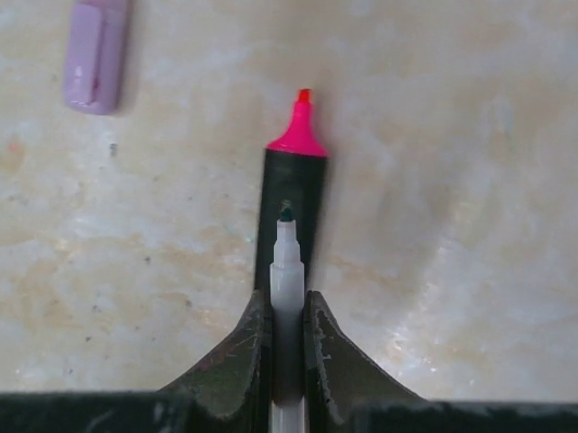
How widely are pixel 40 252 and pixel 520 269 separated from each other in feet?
0.774

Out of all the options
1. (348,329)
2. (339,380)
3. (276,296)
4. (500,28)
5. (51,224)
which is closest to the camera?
(339,380)

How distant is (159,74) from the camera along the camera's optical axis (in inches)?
8.73

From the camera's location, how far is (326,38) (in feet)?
0.671

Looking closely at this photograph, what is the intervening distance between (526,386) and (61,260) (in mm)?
236

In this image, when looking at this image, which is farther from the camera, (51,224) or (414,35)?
(51,224)

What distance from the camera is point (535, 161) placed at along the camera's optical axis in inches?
7.64

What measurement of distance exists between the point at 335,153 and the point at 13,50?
166mm

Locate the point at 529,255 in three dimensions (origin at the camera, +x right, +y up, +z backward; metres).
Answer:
(0.105, -0.017, -0.199)

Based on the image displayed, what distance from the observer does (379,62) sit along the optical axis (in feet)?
0.661

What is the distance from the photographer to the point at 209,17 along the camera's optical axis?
0.701ft

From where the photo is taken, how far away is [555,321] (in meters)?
0.201

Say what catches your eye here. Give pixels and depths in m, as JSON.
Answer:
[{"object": "black highlighter", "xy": [292, 182], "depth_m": 0.200}, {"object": "lilac pen", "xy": [100, 41], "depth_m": 0.209}, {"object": "white pen", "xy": [287, 255], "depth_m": 0.123}]

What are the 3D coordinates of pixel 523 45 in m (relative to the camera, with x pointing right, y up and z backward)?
(0.095, 0.070, -0.189)

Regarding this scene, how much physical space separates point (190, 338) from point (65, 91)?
12.9cm

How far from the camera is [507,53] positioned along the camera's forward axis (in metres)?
0.191

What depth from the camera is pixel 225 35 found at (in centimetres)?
21.3

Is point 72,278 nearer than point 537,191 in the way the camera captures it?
No
